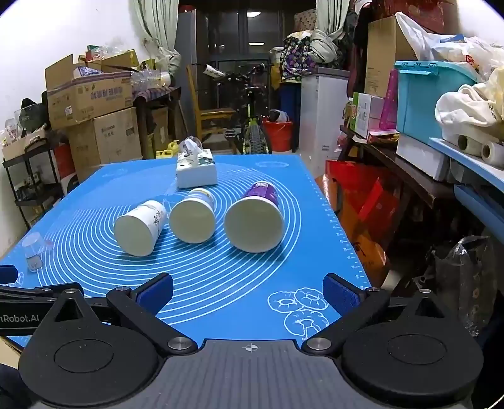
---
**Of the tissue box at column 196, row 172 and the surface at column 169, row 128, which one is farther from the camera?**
The surface at column 169, row 128 is deeper.

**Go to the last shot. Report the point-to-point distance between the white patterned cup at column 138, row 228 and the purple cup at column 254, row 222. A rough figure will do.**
approx 156mm

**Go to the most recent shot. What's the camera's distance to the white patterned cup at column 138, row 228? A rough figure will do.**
Looks like 295mm.

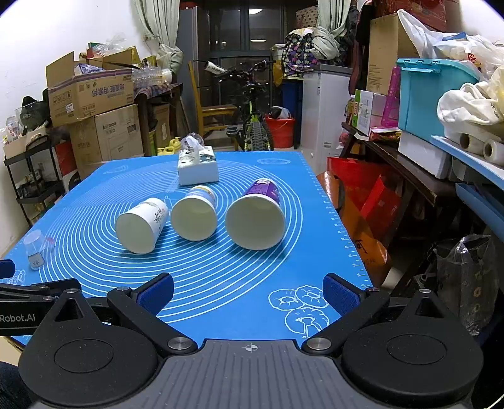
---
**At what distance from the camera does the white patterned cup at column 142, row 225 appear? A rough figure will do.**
296mm or so.

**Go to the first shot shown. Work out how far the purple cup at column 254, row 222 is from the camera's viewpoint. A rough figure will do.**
305mm from the camera.

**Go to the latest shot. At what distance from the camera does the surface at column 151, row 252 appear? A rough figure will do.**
Roughly 322mm from the viewpoint.

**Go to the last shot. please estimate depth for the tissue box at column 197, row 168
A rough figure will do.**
It's roughly 494mm from the lens.

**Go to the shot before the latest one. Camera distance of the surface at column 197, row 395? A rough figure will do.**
Roughly 39mm from the viewpoint.

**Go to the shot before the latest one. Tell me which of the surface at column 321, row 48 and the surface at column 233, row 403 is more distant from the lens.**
The surface at column 321, row 48, I'd say.

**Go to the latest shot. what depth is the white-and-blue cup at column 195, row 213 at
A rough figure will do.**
Somewhere near 325mm.

